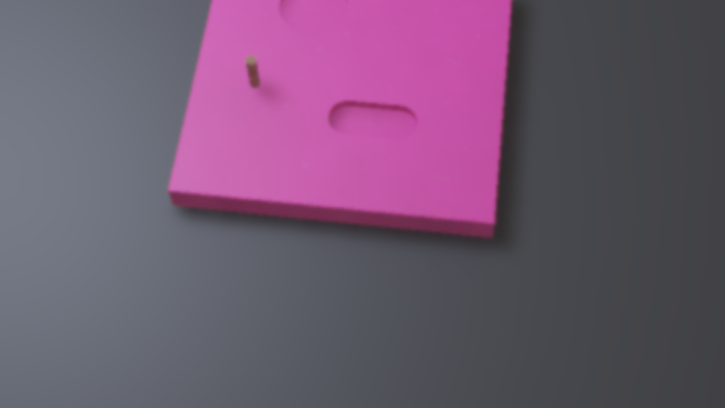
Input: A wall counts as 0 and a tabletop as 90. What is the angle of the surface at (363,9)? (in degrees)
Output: 90
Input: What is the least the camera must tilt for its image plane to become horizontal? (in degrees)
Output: 27
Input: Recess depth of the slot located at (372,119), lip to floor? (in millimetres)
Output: 5
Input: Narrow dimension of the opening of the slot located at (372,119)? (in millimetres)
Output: 19
